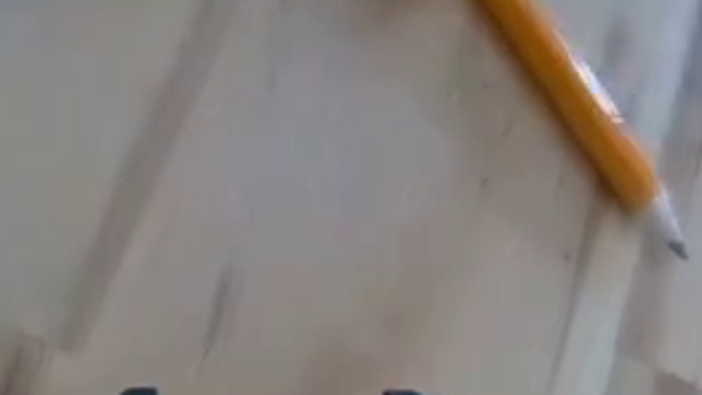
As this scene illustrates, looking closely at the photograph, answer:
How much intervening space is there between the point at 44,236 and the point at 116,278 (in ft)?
0.04

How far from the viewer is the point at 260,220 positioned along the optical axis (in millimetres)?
136

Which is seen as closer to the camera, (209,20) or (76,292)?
(76,292)

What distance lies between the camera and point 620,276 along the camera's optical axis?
0.16 metres

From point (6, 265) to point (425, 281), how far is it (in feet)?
0.22

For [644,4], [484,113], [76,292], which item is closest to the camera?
[76,292]

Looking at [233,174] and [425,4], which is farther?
[425,4]

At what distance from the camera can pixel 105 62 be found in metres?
0.13

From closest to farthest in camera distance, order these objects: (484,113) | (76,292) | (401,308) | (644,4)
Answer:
(76,292), (401,308), (484,113), (644,4)

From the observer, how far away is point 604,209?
0.548 ft

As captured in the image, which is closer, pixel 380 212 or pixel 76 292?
pixel 76 292

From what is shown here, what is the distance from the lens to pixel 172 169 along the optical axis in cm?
13.2

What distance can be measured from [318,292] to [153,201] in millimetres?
29

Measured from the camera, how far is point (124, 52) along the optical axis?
0.441 ft

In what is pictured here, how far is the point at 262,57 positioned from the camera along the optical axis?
146 millimetres

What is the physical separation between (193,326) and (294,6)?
0.06 m

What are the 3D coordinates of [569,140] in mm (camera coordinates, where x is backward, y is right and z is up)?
(-169, 39, 10)

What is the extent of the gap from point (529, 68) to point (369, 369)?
0.221 ft

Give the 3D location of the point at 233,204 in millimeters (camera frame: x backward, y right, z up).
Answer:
(-135, -19, -1)

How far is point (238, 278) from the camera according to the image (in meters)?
0.13

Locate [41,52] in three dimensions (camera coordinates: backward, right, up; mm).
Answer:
(-128, -47, 22)

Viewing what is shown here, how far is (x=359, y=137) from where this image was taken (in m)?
0.15

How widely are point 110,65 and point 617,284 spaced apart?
0.316ft
